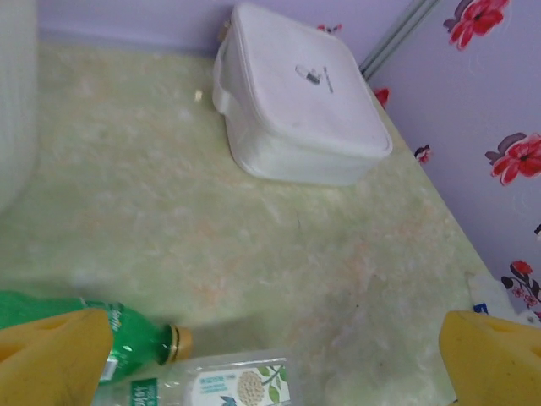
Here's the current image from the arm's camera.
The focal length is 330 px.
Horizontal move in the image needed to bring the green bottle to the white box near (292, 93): right.
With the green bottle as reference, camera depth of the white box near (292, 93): farther.
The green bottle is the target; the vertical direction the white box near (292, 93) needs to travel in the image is down.
